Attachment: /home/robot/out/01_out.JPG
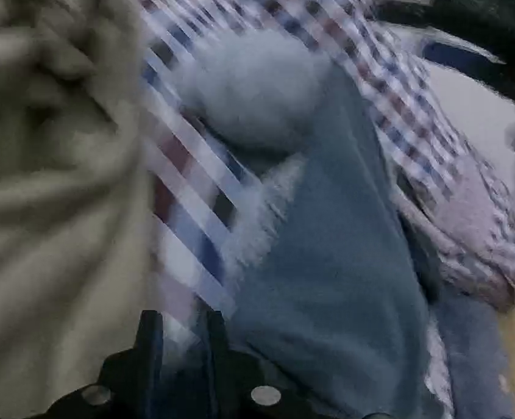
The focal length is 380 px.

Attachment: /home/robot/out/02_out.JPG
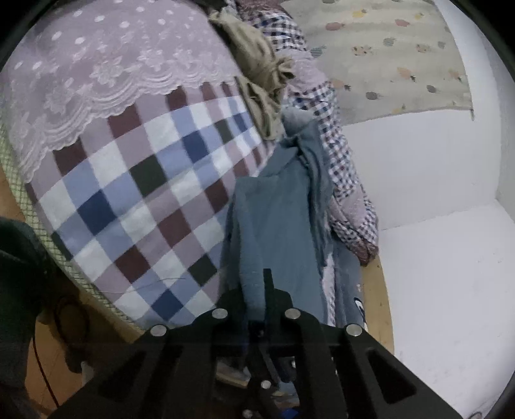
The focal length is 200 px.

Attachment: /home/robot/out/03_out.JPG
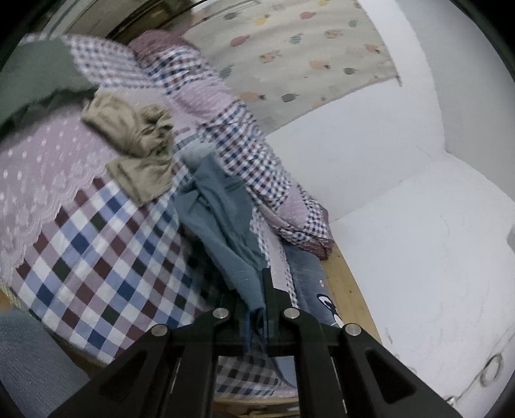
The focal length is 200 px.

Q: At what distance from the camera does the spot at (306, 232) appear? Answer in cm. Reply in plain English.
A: Approximately 136.3 cm.
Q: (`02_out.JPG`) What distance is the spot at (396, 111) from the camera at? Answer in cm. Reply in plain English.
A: 100.2 cm from the camera.
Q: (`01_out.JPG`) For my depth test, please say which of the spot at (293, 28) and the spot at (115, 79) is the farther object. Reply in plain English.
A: The spot at (293, 28) sits farther back.
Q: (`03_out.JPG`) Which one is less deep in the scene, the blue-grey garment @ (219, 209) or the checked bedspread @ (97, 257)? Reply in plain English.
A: That's the checked bedspread.
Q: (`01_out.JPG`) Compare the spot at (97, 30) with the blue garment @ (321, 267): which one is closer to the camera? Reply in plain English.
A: Going with the spot at (97, 30).
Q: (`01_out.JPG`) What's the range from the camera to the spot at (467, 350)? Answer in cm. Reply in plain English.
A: Looks like 90.5 cm.
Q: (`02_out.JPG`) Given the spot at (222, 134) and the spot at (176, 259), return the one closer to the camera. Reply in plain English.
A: The spot at (176, 259).
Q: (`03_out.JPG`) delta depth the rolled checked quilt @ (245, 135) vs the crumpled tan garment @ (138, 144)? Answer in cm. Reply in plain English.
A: That's about 63.2 cm.
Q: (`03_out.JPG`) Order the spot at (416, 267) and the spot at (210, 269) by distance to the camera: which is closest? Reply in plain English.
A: The spot at (210, 269) is the nearer one.
